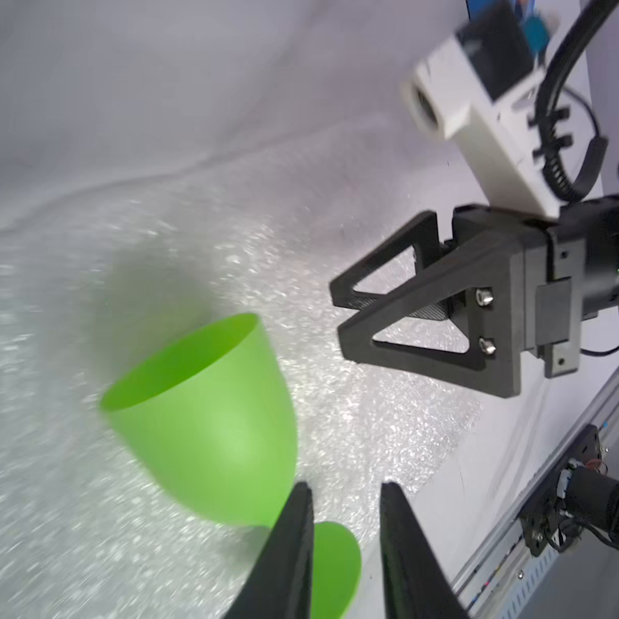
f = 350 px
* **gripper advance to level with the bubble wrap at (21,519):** 52 mm
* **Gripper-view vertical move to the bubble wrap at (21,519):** Down
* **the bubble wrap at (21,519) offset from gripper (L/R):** Left 173 mm
